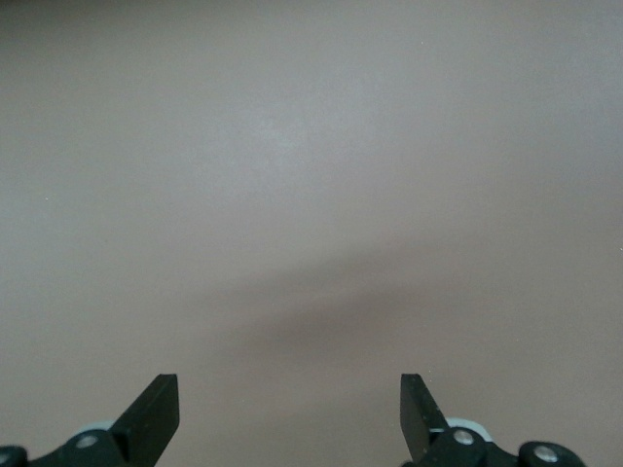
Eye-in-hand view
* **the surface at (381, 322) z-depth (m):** 0.57
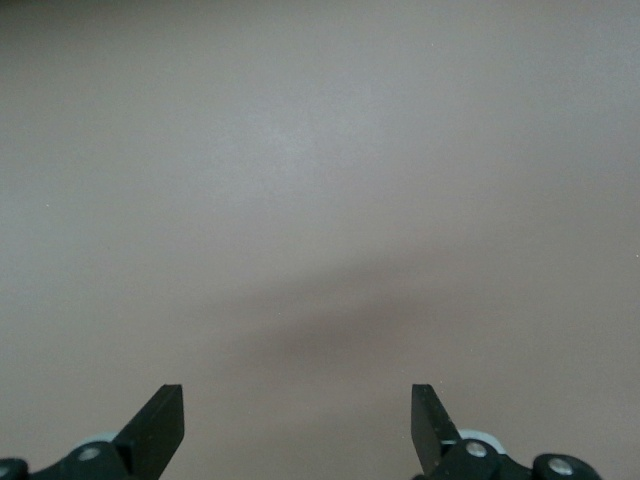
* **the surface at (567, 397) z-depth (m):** 0.59
